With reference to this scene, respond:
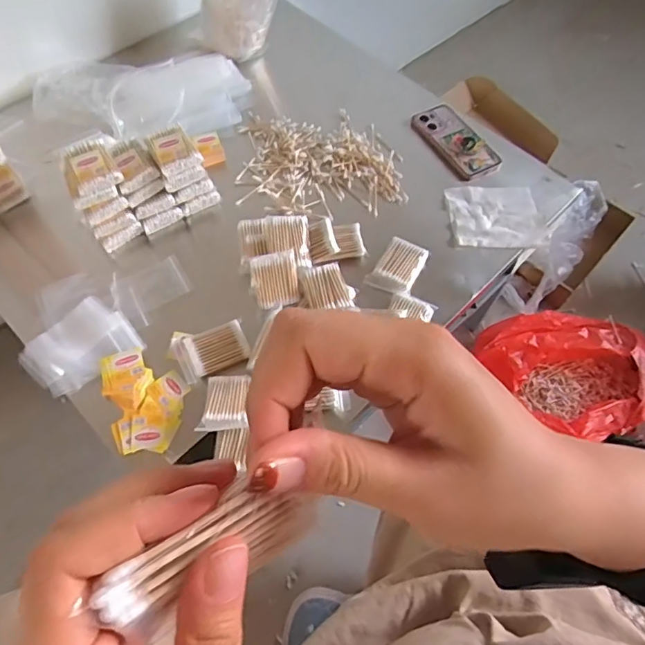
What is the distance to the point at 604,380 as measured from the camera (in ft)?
3.653

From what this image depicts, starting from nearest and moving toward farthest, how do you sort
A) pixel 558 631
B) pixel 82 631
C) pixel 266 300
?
pixel 82 631 → pixel 558 631 → pixel 266 300

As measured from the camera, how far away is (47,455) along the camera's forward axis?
3.776ft

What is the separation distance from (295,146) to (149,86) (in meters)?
0.241

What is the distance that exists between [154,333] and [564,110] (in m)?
1.368

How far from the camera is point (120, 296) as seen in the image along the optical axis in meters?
0.699

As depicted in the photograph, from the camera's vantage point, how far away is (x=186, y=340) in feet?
2.181

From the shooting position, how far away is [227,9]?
863 mm

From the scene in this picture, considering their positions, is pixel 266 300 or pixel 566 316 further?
pixel 566 316

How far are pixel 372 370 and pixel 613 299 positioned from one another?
1.275 metres

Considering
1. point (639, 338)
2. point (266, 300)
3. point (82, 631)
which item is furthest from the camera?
point (639, 338)

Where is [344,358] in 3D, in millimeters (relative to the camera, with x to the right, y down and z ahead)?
(7, 11, 165)

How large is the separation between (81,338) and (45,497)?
25.94 inches

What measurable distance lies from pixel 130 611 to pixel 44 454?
1173mm

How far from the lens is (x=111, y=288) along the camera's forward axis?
704 mm

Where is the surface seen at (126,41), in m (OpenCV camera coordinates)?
(-0.344, -0.493, 0.909)

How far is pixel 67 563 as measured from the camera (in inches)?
5.51

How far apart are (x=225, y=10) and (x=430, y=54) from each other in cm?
104.4

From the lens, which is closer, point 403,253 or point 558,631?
point 558,631

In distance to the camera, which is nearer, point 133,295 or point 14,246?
point 133,295

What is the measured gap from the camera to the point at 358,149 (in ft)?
2.717

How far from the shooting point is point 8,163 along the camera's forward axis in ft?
2.445

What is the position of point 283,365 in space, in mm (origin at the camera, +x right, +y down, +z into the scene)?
(-12, 14, 165)
